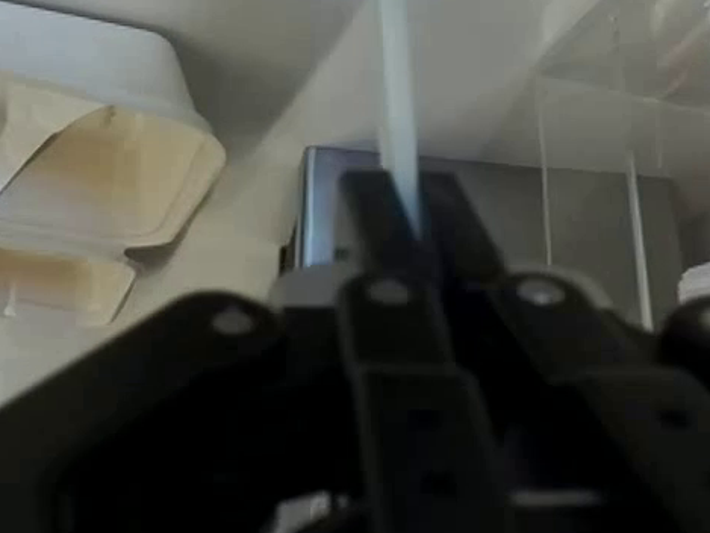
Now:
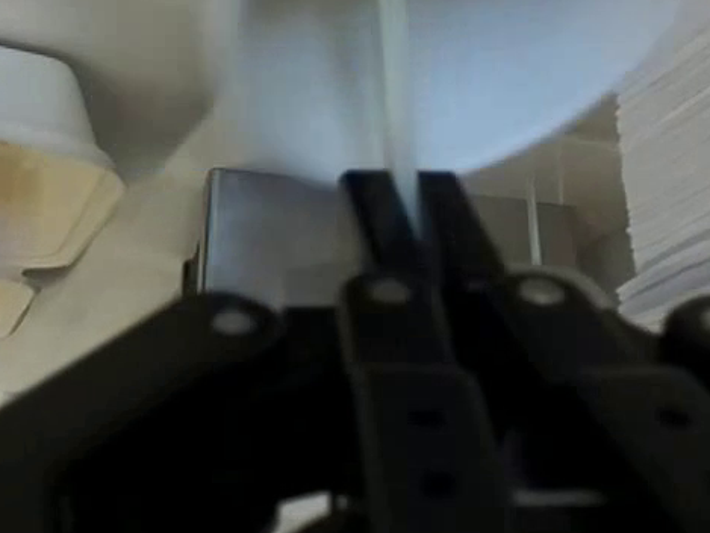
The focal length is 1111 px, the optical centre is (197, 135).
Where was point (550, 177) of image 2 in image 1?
[649, 149]
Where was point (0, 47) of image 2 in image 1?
[103, 23]
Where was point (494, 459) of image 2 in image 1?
on the gripper
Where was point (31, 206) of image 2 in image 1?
[131, 184]
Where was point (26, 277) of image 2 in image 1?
[128, 258]
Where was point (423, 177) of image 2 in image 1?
on the gripper
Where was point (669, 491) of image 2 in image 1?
on the gripper
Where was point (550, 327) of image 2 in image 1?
on the gripper
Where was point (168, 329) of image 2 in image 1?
on the gripper
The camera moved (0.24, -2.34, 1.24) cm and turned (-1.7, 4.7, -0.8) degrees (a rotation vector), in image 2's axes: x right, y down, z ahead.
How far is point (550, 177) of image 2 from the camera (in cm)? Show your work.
Same point in image 1: (649, 149)
Lens distortion: small
Without the rotation = (649, 149) rotated by (1.7, -4.7, 0.8) degrees = (546, 122)
Parallax in y = 122 − 177 = -55 px
Pixels from centre = 122 − 135 = -13 px
Depth = (focal length × move down − pixels from centre × move ahead) / parallax = (1111 × (-2.34) − (-13) × 1.24) / (-55) = (-2599.74 − (-16.12)) / (-55) = -2583.62 / (-55) = 47.0 cm
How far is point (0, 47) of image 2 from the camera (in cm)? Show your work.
Same point in image 1: (103, 23)
Lens distortion: small
Without the rotation = (103, 23) rotated by (1.7, -4.7, 0.8) degrees = (12, -14)
Parallax in y = -14 − 47 = -61 px
Pixels from centre = -14 − 135 = -149 px
Depth = (focal length × move down − pixels from centre × move ahead) / parallax = (1111 × (-2.34) − (-149) × 1.24) / (-61) = (-2599.74 − (-184.76)) / (-61) = -2414.98 / (-61) = 39.6 cm
